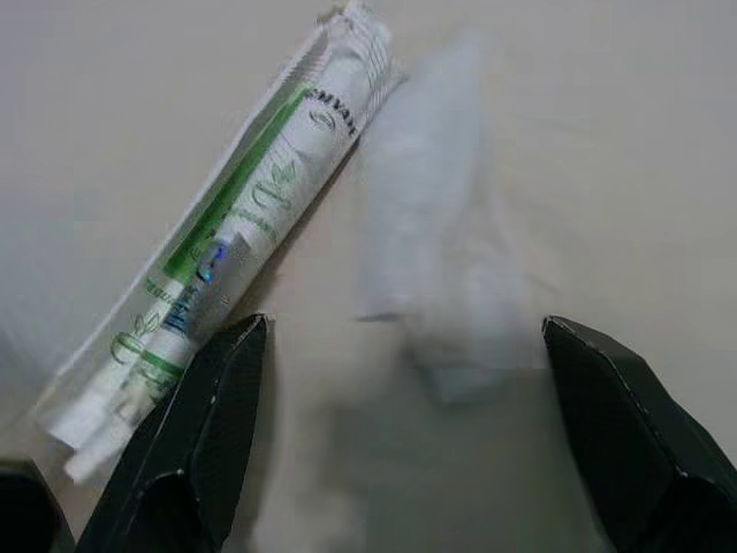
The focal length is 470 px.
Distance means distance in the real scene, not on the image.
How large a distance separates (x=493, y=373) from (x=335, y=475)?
0.139 ft

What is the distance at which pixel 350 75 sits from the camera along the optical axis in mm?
116

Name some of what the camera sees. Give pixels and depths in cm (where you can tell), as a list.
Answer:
- long sealed packet [219,241]: 10.1 cm
- pale translucent wrapper [442,270]

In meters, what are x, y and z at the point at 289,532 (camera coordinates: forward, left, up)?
(0.102, 0.017, -0.058)

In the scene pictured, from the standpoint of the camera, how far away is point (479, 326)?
0.106m

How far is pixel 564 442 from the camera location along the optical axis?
4.02 inches

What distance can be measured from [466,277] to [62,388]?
88 millimetres

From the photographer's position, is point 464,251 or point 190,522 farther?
point 464,251

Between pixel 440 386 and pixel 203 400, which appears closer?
pixel 203 400

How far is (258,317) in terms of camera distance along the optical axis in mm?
105

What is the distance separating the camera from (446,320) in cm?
10.6

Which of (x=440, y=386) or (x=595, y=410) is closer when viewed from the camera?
(x=595, y=410)

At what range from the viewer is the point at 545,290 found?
112 millimetres

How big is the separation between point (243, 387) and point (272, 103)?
0.067m

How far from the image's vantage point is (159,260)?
0.328 ft

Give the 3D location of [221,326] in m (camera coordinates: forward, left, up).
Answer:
(0.112, 0.035, -0.014)

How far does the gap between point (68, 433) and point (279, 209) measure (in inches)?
2.42

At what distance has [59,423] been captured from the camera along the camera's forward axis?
9.1cm
